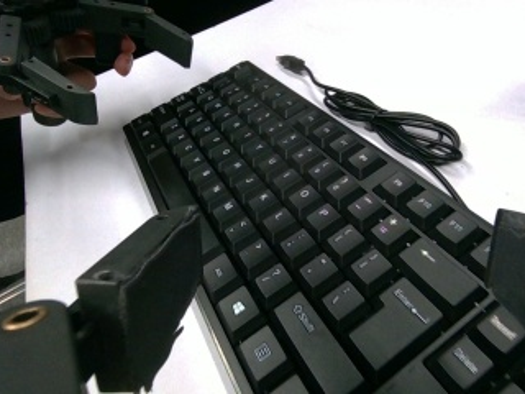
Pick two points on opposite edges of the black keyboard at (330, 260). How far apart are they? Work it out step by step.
Physical size ~ 12.8 cm
Endpoints: (208, 318), (456, 202)
Size in the image = sqrt((456 - 208)**2 + (318 - 202)**2) = 274 px
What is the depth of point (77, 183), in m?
0.289
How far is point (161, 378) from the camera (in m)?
0.162
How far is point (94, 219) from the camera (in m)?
0.253
